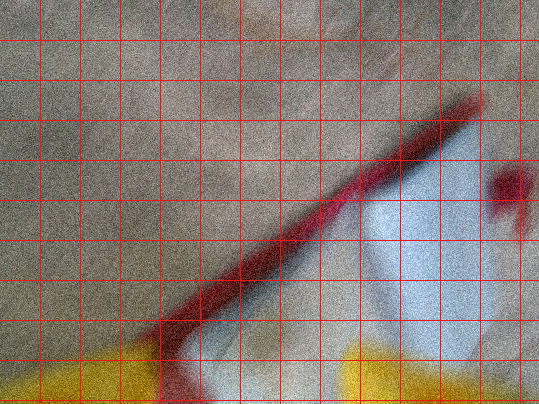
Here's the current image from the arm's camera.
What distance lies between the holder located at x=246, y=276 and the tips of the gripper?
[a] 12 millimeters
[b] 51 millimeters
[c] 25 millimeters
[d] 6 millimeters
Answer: c
